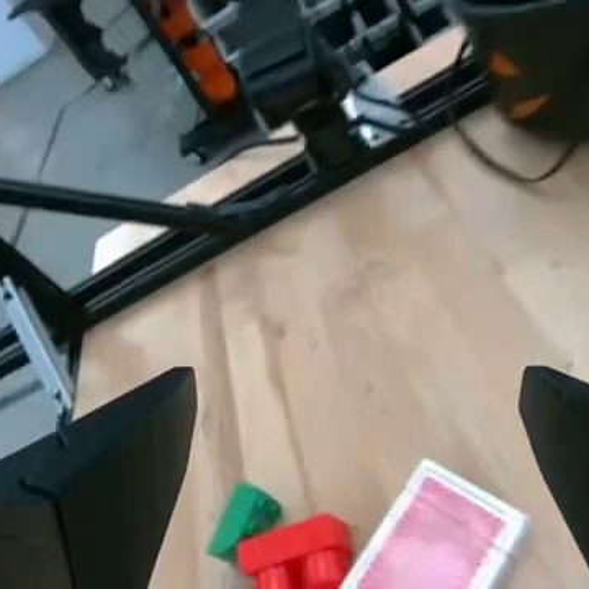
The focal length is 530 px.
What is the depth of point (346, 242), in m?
0.505
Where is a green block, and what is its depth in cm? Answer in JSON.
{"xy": [251, 512], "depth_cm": 33.4}
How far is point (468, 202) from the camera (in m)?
0.463
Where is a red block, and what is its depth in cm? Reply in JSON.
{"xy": [295, 557], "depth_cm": 30.4}
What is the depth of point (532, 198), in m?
0.431
